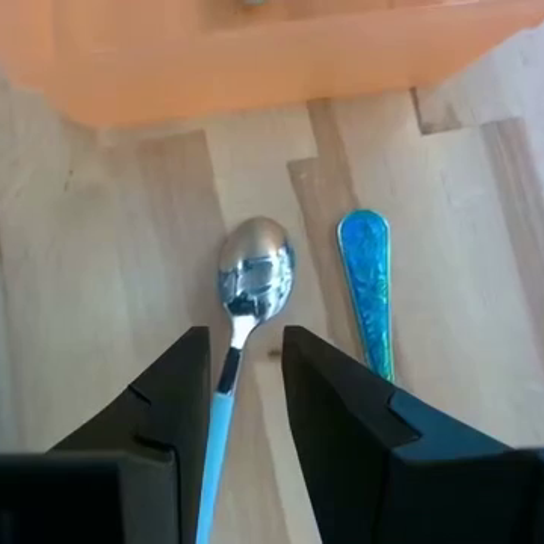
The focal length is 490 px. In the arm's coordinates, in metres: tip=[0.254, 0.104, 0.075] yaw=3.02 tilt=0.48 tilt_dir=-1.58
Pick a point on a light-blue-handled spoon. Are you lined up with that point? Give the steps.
Light-blue-handled spoon: at (259, 262)
Spot straight below the gripper: (252, 342)
Offset right in the picture ≈ 0.003 m
Offset up in the picture ≈ 0.031 m
Picture right, in the arm's axes = (cos(yaw), sin(yaw)) = (cos(3.02), sin(3.02)) = (-0.993, 0.121)
Picture up, in the arm's axes = (-sin(yaw), cos(yaw)) = (-0.121, -0.993)
Move = offset right × picture right + offset up × picture up = 0.003 × (-0.993, 0.121) + 0.031 × (-0.121, -0.993) = (-0.007, -0.030) m
Goal = tip + move = (0.254, 0.104) + (-0.007, -0.030) = (0.247, 0.074) m
Length of the move = √((-0.007)² + (-0.030)²) = 0.031 m
Lined up (within 0.02 m)? 0.031 ≥ 0.02, so no
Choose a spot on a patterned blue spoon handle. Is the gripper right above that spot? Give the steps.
Patterned blue spoon handle: at (361, 231)
Spot straight below the gripper: (252, 342)
Offset right in the picture ≈ 0.044 m
Offset up in the picture ≈ 0.044 m
Picture right, in the arm's axes = (cos(yaw), sin(yaw)) = (cos(3.02), sin(3.02)) = (-0.993, 0.121)
Picture up, in the arm's axes = (-sin(yaw), cos(yaw)) = (-0.121, -0.993)
Move = offset right × picture right + offset up × picture up = 0.044 × (-0.993, 0.121) + 0.044 × (-0.121, -0.993) = (-0.049, -0.038) m
Goal = tip + move = (0.254, 0.104) + (-0.049, -0.038) = (0.205, 0.066) m
Length of the move = √((-0.049)² + (-0.038)²) = 0.062 m
Lined up (within 0.02 m)? 0.062 ≥ 0.02, so no
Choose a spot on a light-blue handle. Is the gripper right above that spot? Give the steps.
Light-blue handle: at (221, 410)
Spot straight below the gripper: (252, 342)
Offset right in the picture ≈ -0.011 m
Offset up in the picture ≈ -0.025 m
Picture right, in the arm's axes = (cos(yaw), sin(yaw)) = (cos(3.02), sin(3.02)) = (-0.993, 0.121)
Picture up, in the arm's axes = (-sin(yaw), cos(yaw)) = (-0.121, -0.993)
Move = offset right × picture right + offset up × picture up = -0.011 × (-0.993, 0.121) + (-0.025) × (-0.121, -0.993) = (0.014, 0.023) m
Goal = tip + move = (0.254, 0.104) + (0.014, 0.023) = (0.268, 0.127) m
Length of the move = √(0.014² + 0.023²) = 0.027 m
Lined up (within 0.02 m)? 0.027 ≥ 0.02, so no
